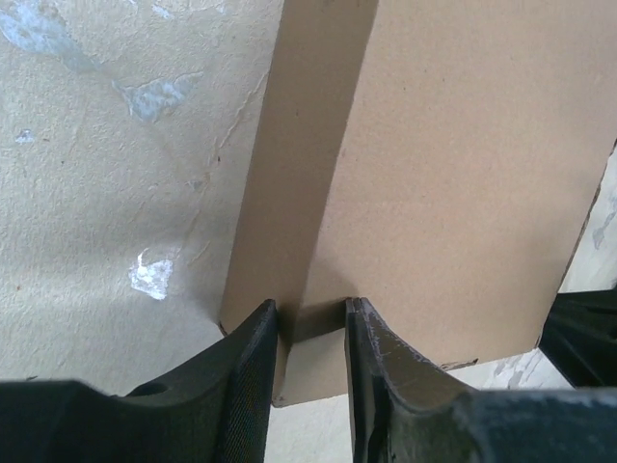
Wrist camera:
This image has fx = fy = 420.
Estimate the camera's range to the surface at 573,46. [m] A rough figure will do. Leave out the unit. 0.16
Could you figure out which of the surface at 493,368 and the surface at 331,254 is farther away? surface at 493,368
What distance separates the surface at 444,384 from the camera (m)? A rough figure will do. Leave out the unit. 0.08
Report the depth value at the surface at 435,144. [m] A rough figure will do. Leave out the unit. 0.14
Measure the straight-line distance from the surface at 336,19 to the surface at 426,176. [m] A rough figure will do. Leave out the unit. 0.06
What's the length of the vector from the surface at 493,368 to the surface at 444,384 (m)? A rough figure will do. Leave out the unit. 0.33
what is distance of the surface at 336,19 to the camera
[m] A rough figure will do. Leave out the unit. 0.12
What's the length of the vector from the surface at 435,144 to the surface at 573,46 (m)? A rough figure will do. Leave out the unit. 0.08
